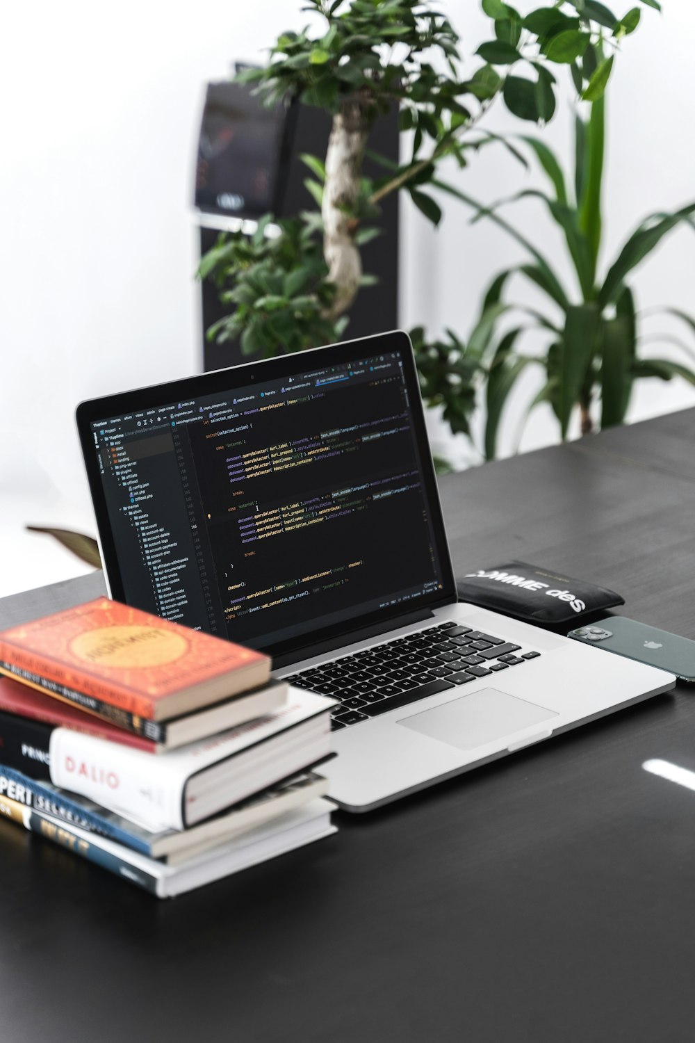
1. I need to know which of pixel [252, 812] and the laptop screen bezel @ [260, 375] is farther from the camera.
The laptop screen bezel @ [260, 375].
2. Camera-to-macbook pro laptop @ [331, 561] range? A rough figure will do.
1.4 metres.
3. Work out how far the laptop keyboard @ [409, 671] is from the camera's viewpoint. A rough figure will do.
1.4 metres.
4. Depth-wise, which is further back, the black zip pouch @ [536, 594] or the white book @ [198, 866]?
The black zip pouch.
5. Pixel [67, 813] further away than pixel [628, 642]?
No.
